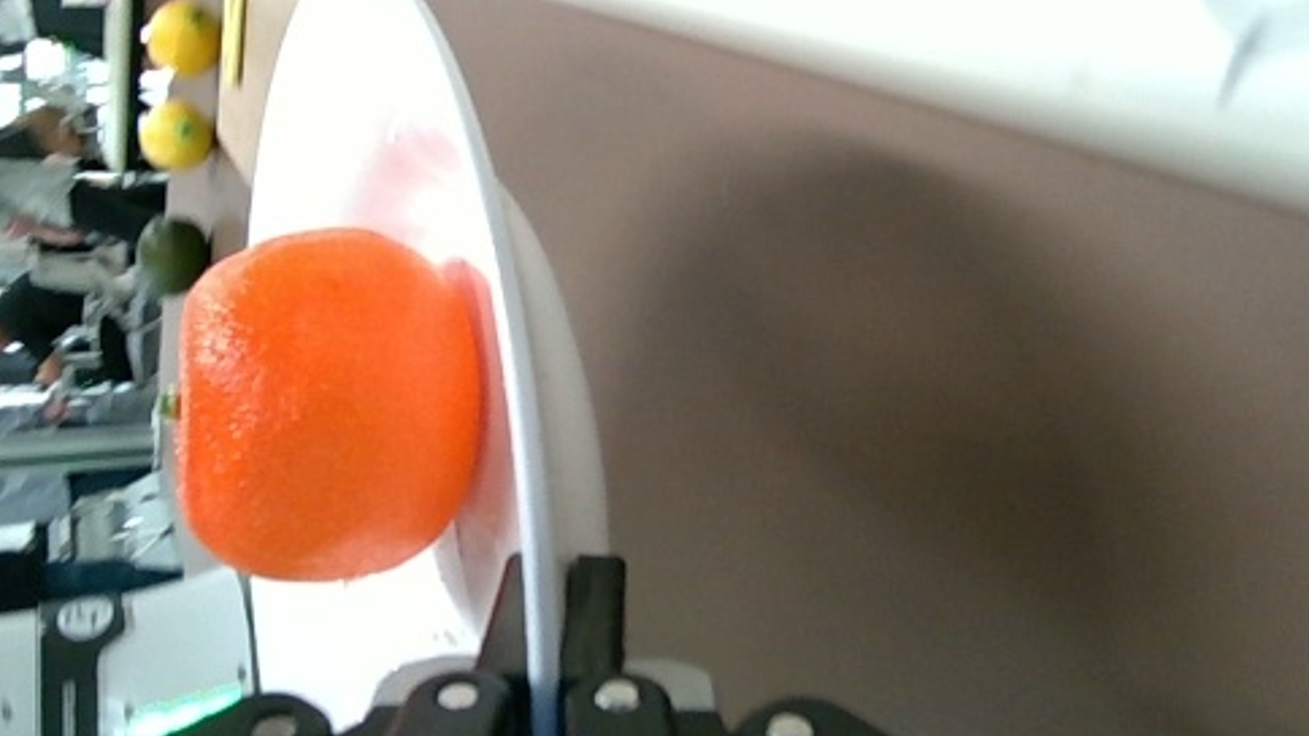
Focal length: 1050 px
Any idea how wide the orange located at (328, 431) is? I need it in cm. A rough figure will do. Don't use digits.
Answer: six centimetres
